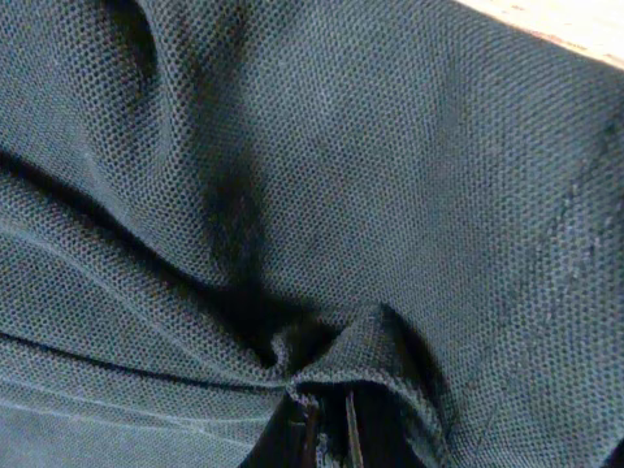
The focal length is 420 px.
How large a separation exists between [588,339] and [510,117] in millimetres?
43

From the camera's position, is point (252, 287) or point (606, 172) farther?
point (252, 287)

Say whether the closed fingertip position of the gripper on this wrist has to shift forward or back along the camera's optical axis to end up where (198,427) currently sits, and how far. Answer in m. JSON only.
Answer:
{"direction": "forward", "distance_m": 0.025}

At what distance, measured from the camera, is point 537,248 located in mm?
77

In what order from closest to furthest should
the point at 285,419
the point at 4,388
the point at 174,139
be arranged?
the point at 285,419 → the point at 174,139 → the point at 4,388

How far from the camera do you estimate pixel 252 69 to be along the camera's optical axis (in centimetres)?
8.7

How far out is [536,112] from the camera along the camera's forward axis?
7.5 centimetres

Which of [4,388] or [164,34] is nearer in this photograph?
[164,34]

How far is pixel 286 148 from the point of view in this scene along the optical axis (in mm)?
92

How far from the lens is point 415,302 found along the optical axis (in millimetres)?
95

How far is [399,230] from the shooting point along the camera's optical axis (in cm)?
9.4

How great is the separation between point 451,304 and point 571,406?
1.14 inches

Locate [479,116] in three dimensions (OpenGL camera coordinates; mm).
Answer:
(32, 23, -79)

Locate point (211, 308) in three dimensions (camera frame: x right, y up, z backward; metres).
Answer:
(-0.024, -0.018, -0.104)

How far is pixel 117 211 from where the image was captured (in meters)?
0.099

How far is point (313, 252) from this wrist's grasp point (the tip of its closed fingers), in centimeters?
3.1

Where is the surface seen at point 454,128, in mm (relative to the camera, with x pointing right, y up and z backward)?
(28, 21, -82)

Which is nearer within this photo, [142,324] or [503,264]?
[503,264]

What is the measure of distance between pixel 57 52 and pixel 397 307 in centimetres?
9.1

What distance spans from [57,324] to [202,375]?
4.0cm

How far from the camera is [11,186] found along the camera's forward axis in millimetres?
104

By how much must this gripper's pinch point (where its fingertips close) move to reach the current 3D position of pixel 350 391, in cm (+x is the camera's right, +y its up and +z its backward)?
(0.1, 0.4, 1.4)

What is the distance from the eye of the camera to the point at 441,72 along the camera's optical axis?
80mm

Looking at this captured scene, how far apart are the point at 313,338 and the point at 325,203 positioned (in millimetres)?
33

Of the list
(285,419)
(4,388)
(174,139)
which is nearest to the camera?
(285,419)

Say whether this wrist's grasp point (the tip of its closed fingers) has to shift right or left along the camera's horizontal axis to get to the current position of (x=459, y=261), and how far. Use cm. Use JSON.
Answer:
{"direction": "right", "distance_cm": 2.5}

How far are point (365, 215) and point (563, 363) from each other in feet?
0.160
